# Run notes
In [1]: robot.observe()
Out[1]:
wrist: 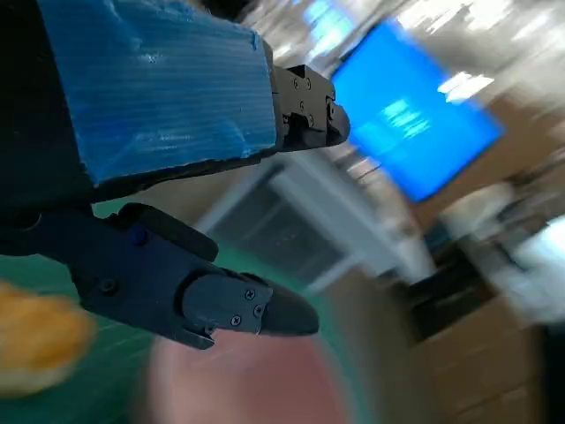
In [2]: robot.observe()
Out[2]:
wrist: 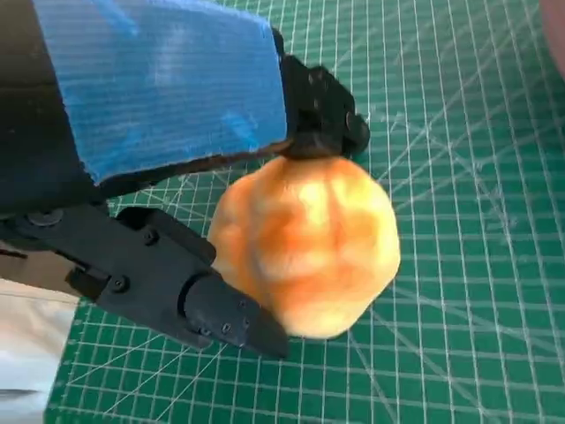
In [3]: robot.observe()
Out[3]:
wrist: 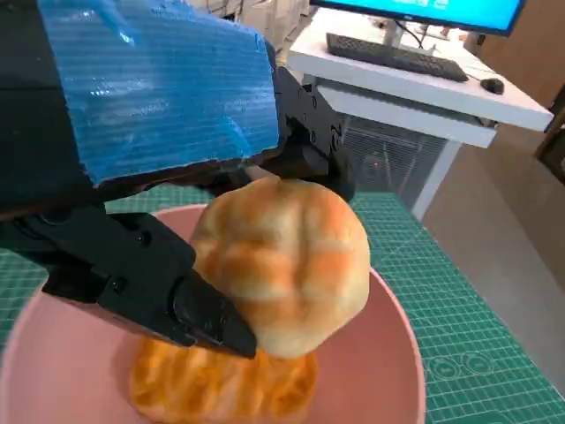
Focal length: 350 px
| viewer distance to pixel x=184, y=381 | 0.2 metres |
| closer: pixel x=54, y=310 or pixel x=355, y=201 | pixel x=54, y=310 |
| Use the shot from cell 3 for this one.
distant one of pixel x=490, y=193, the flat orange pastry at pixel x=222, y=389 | pixel x=490, y=193 |
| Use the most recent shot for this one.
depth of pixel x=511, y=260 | 1.5 metres |
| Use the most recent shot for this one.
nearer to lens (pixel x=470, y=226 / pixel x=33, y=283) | pixel x=33, y=283 |
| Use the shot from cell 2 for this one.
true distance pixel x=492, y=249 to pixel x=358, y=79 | 0.1 metres |
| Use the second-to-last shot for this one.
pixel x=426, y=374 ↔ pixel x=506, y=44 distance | 0.2 metres |
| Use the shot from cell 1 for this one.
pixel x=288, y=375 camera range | 0.3 metres |
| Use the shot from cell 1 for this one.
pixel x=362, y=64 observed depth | 1.3 metres |
